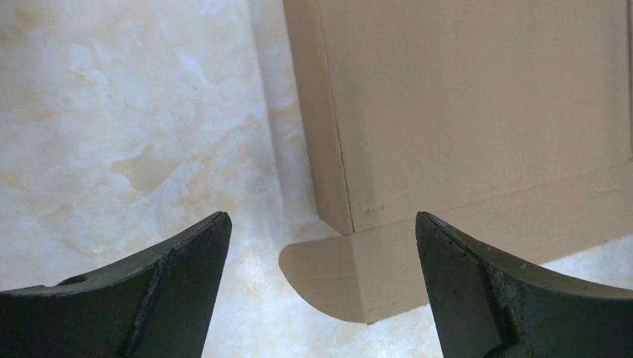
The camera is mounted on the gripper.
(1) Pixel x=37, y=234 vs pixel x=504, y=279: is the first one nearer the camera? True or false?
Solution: false
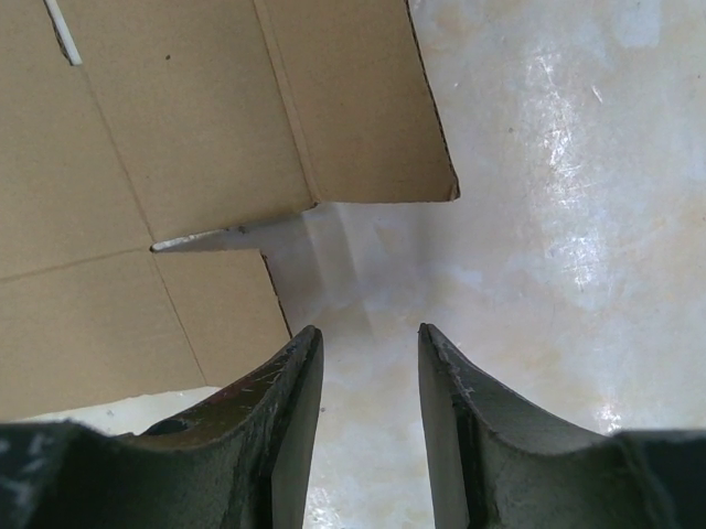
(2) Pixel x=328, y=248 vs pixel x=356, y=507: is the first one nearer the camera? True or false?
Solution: true
